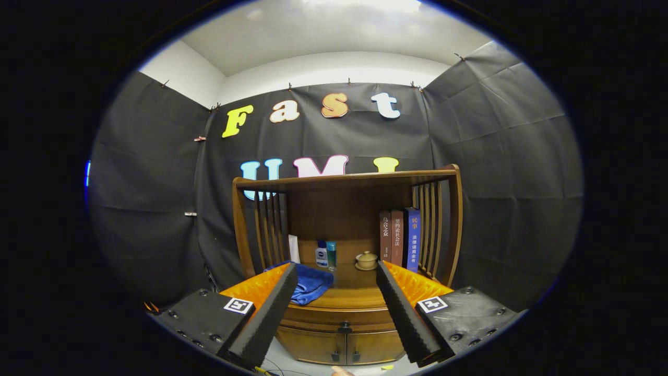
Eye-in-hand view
is the countertop at (360, 292) nearer to camera compared to the small lidded clay pot at (367, 260)
1) No 2) Yes
2)
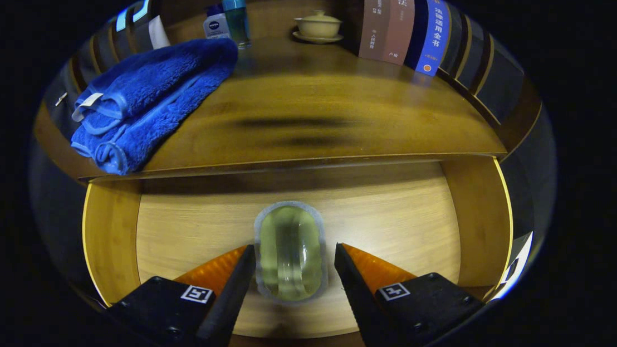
is the folded blue towel at (151, 96) nearer to camera compared to pixel (224, 233)
1) Yes 2) No
1)
